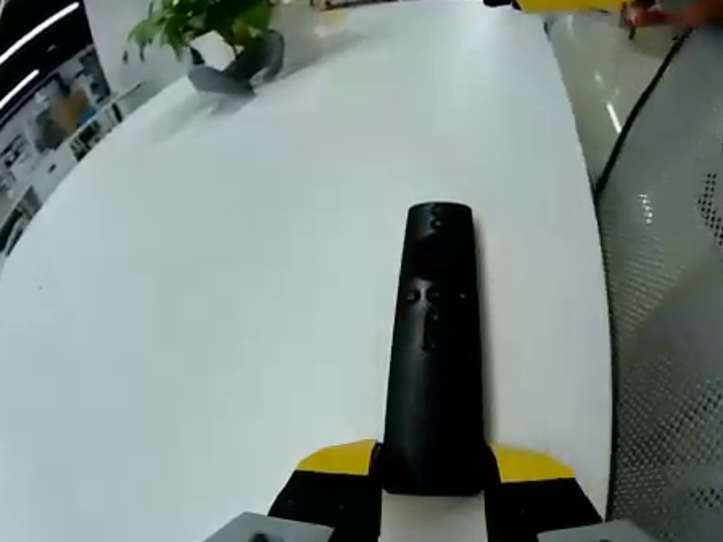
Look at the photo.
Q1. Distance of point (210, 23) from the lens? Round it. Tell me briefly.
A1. About 43 centimeters from the camera.

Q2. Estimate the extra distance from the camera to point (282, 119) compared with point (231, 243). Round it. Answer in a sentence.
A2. I'd say 12 centimeters.

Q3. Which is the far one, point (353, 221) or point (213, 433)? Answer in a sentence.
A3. The farther one is point (353, 221).

